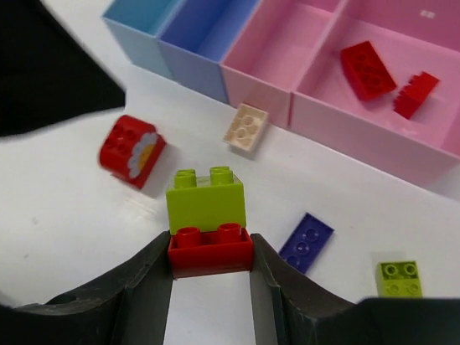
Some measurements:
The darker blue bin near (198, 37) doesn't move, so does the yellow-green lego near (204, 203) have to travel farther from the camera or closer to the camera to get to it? farther
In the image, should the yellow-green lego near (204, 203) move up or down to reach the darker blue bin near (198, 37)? up
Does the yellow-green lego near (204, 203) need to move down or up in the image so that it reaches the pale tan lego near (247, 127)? up
